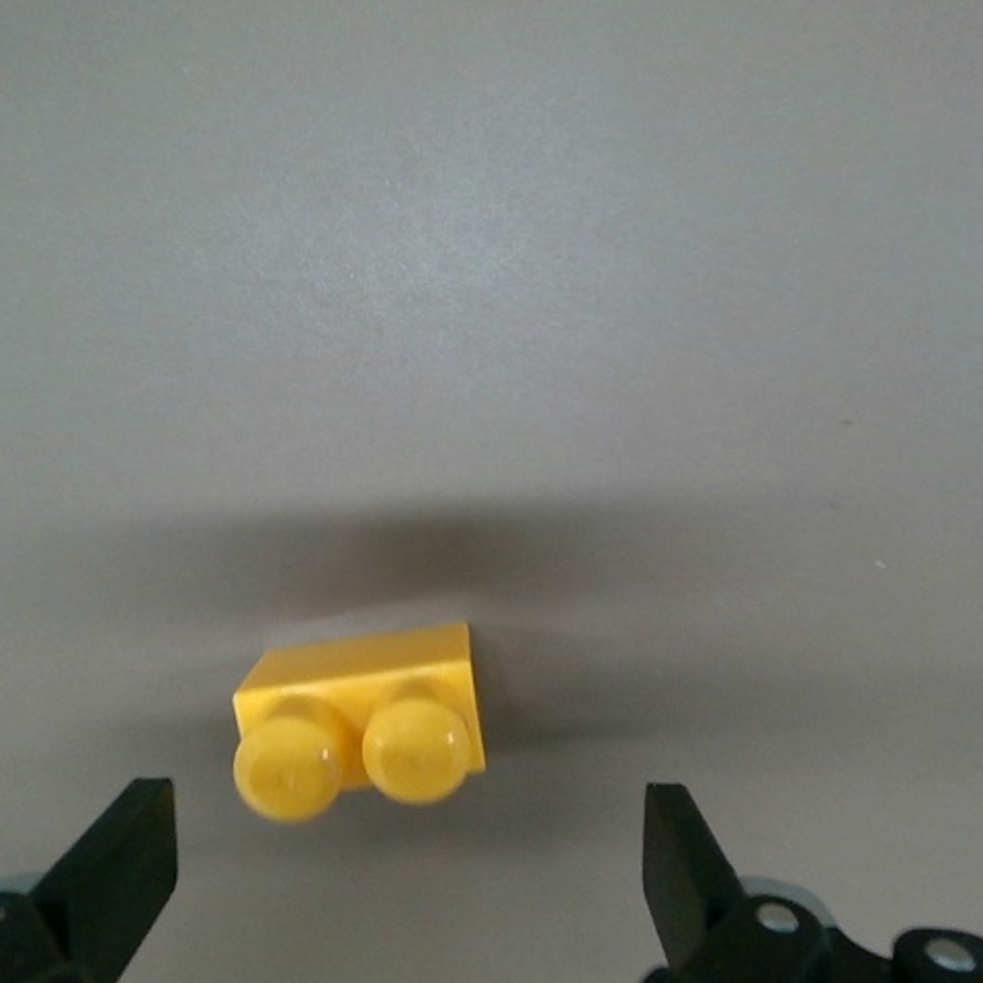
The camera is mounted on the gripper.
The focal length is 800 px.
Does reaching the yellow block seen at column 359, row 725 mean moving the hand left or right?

Pretty sure it's left.

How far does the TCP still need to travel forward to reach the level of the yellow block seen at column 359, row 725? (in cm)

4.5cm along the approach axis.

